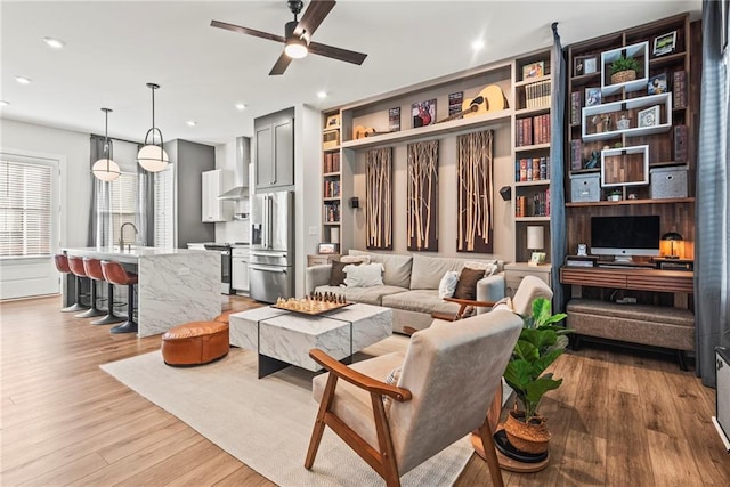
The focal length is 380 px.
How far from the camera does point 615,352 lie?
11.8 feet

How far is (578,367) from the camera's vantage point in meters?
3.24

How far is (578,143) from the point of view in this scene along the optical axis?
3820 mm

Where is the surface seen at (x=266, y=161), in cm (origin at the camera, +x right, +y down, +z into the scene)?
(-161, -134, 611)

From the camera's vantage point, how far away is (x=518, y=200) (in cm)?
411

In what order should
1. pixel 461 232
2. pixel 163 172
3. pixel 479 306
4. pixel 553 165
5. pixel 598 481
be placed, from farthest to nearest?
pixel 163 172 → pixel 461 232 → pixel 553 165 → pixel 479 306 → pixel 598 481

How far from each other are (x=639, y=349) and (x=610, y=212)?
1365 millimetres

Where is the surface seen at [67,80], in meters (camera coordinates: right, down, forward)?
(-3.66, -2.01, 4.62)

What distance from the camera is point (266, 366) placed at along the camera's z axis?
3.03 meters

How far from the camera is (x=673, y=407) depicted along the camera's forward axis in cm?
251

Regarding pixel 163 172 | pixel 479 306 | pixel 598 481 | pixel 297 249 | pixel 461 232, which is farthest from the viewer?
pixel 163 172

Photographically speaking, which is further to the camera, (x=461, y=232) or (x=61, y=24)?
(x=461, y=232)

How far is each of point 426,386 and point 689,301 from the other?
3528 mm

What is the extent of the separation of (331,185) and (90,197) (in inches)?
188

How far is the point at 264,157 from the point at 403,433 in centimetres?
550

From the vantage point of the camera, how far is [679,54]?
11.0 feet

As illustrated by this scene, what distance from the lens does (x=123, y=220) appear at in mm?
7637

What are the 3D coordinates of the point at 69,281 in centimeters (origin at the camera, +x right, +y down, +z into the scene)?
(-438, 56, 555)

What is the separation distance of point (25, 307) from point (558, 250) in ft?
24.1

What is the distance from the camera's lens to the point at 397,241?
537 centimetres

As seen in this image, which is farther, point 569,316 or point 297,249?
point 297,249

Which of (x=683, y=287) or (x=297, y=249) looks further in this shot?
(x=297, y=249)

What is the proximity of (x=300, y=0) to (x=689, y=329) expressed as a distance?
13.6 feet
